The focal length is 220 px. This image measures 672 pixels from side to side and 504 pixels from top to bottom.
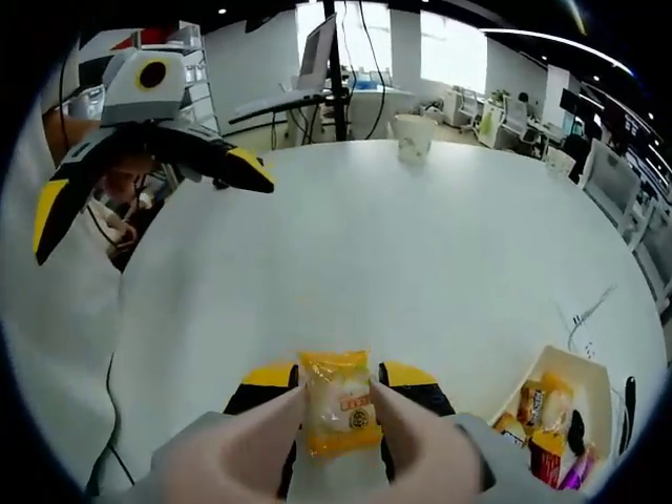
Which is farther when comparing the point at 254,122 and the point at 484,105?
the point at 254,122

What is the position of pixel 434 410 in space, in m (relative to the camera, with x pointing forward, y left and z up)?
(0.063, -0.035, -0.055)

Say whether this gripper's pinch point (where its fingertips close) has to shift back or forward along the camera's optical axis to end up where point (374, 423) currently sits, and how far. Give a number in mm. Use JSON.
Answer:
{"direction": "back", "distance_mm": 23}

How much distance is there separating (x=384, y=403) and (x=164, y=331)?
21.1cm

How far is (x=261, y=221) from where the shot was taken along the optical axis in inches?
10.33

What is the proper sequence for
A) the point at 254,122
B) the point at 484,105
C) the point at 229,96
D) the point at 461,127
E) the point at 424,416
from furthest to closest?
the point at 254,122, the point at 461,127, the point at 229,96, the point at 484,105, the point at 424,416

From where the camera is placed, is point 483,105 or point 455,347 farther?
point 483,105

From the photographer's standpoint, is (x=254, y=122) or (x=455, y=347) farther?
(x=254, y=122)

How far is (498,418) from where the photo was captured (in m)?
0.083

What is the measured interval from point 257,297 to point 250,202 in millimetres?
169

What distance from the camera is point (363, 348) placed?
0.154 meters

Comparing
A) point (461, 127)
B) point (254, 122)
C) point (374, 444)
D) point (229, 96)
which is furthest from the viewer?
point (254, 122)

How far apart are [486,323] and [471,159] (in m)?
0.396

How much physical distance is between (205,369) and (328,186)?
0.272 m

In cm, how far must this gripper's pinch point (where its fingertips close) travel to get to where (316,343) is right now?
4.2

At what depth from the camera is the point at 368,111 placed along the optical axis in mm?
1772

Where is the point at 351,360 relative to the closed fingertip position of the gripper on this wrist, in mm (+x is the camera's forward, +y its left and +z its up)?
(10, 3, -11)

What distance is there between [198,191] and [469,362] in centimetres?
46.9

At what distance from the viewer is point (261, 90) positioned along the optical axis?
2909 mm

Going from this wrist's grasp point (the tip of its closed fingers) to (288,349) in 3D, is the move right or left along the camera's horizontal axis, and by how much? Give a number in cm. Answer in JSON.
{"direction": "left", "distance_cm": 4.9}

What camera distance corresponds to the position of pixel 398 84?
3.158 m

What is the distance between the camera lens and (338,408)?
11.0 cm

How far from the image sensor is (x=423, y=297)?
7.04 inches

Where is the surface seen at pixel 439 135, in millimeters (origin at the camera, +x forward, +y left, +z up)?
(2732, -1530, 1891)

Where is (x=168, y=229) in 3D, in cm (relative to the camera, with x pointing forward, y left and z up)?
(27.6, 27.0, 5.0)

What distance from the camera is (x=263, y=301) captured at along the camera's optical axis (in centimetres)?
18.5

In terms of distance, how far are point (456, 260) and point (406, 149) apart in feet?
0.774
